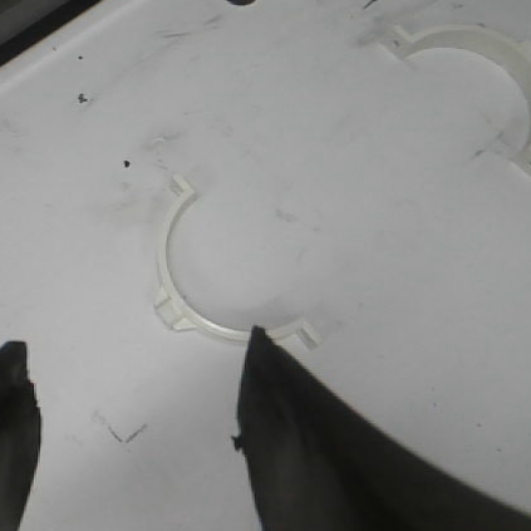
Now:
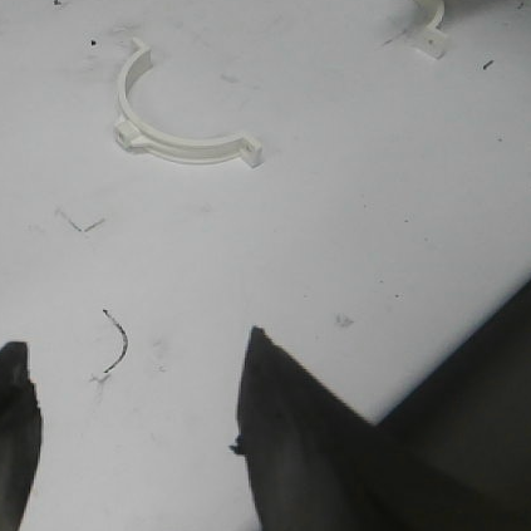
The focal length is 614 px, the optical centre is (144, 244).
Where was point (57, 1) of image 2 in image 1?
[82, 97]
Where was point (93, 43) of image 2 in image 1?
[127, 164]
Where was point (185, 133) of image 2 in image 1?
[234, 302]
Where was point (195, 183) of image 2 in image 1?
hidden
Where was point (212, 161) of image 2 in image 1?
hidden
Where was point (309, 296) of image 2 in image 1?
out of view
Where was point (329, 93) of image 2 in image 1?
[404, 237]
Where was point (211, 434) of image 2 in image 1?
out of view
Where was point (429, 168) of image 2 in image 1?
[515, 352]
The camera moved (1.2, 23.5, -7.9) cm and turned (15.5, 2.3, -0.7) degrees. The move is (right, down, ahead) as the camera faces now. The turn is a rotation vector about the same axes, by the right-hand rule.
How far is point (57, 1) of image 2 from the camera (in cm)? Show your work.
In image 1: (82, 97)
Lens distortion: small
Corrected for the turn = (82, 97) rotated by (-15.5, -2.3, 0.7) degrees = (60, 265)
Shift in y = 265 − 1 = 264 px
Pixels from centre = 265 − 244 = 21 px
Depth = (focal length × move down − pixels from centre × move ahead) ÷ shift = (614 × 23.5 − 21 × (-7.9)) ÷ 264 = (14429 − (-165.9)) ÷ 264 = 14594.9 ÷ 264 = 55.3 cm
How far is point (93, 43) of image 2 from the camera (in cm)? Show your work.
In image 1: (127, 164)
Lens distortion: small
Corrected for the turn = (127, 164) rotated by (-15.5, -2.3, 0.7) degrees = (102, 331)
Shift in y = 331 − 43 = 288 px
Pixels from centre = 331 − 244 = 87 px
Depth = (focal length × move down − pixels from centre × move ahead) ÷ shift = (614 × 23.5 − 87 × (-7.9)) ÷ 288 = (14429 − (-687.3)) ÷ 288 = 15116.3 ÷ 288 = 52.5 cm
